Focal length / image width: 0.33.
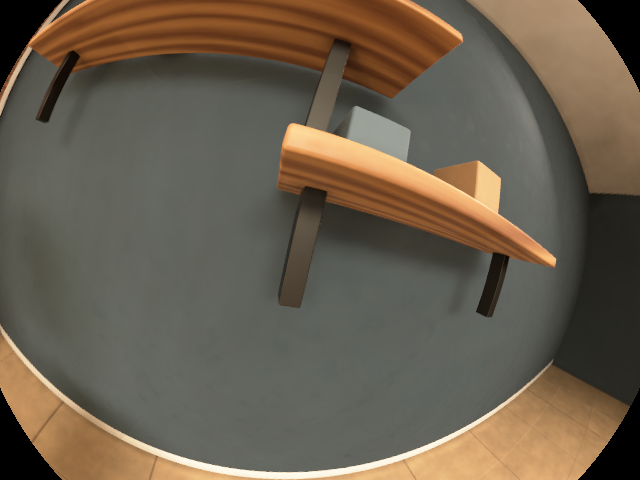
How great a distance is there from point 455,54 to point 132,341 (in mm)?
1330

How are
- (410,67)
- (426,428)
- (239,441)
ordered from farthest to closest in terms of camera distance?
(426,428)
(239,441)
(410,67)

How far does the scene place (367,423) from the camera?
0.520 m

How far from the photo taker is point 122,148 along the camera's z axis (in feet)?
0.963

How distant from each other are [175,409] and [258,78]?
2.924 feet

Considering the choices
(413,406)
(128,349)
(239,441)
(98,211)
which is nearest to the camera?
(98,211)

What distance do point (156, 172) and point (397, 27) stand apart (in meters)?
0.495

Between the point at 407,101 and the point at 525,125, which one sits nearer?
the point at 407,101

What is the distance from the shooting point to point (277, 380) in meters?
0.429

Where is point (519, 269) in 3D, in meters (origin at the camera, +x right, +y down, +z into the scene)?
(0.840, 0.124, 0.608)

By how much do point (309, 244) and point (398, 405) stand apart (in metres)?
0.682

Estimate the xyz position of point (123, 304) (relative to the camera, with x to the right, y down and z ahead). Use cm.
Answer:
(-46.1, 15.1, 33.0)

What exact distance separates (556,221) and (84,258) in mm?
2092

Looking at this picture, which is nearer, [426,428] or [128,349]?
[128,349]

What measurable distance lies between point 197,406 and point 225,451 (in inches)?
11.27

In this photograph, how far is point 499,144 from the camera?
1.675 ft

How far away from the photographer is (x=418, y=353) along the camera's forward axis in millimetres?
513

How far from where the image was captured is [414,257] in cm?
46.5

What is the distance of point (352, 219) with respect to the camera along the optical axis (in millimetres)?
421

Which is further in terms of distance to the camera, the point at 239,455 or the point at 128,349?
the point at 239,455

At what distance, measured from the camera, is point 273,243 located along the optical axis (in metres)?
0.394

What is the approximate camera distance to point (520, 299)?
25.42 inches

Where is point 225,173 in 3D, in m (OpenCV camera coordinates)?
(-0.178, -0.125, 0.359)
